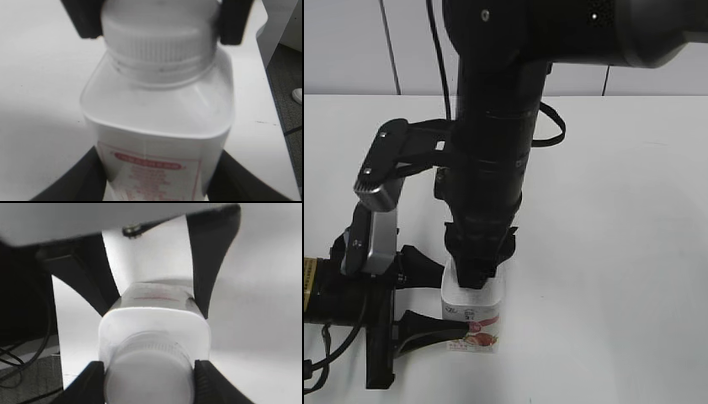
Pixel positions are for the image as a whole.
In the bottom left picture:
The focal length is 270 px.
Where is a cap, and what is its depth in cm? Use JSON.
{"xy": [149, 391], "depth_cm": 11.0}
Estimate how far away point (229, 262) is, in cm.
20.9
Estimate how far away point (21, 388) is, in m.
1.09
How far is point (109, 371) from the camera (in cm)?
10.9
